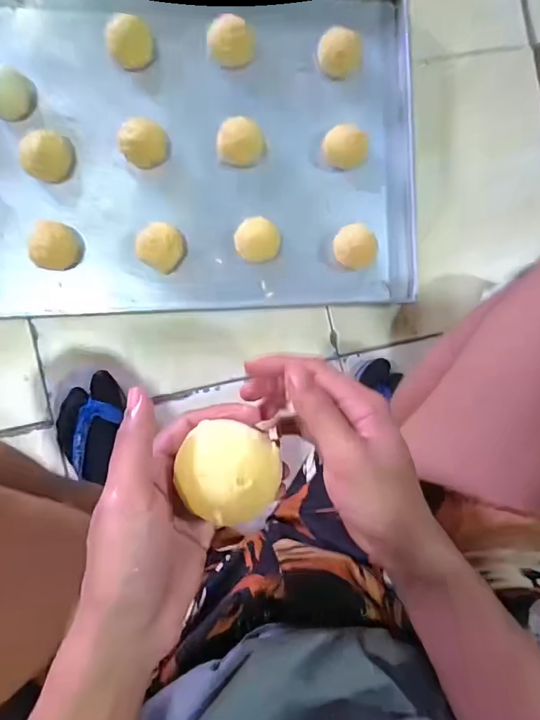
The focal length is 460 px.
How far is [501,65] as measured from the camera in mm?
737

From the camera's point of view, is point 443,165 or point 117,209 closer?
point 117,209

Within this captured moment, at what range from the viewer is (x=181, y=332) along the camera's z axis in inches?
24.85

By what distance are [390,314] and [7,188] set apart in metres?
0.559

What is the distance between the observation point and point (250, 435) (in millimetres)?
257

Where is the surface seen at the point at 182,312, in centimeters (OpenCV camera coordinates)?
(-12.1, -6.6, 64.1)

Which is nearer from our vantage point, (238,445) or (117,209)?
(238,445)

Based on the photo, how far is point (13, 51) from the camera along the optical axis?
63.1 centimetres

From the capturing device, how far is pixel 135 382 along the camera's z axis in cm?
63.5

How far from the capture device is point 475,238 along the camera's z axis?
699 mm

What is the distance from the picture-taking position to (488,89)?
73.6cm

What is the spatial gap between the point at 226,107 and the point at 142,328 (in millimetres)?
331

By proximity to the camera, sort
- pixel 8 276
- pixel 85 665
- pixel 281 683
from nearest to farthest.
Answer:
pixel 85 665 < pixel 281 683 < pixel 8 276

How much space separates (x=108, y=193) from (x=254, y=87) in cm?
25.3

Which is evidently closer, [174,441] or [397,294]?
[174,441]

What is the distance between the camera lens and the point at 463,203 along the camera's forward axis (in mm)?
703

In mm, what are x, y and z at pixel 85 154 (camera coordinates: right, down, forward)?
(-251, -280, 628)

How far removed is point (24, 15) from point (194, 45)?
0.786 feet

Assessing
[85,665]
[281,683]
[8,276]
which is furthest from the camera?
[8,276]

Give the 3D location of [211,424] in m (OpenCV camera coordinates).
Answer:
(-0.033, 0.036, 0.258)

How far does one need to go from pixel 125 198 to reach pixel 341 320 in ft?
1.135

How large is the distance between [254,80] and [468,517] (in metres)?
0.617

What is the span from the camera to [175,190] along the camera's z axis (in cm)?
63.9
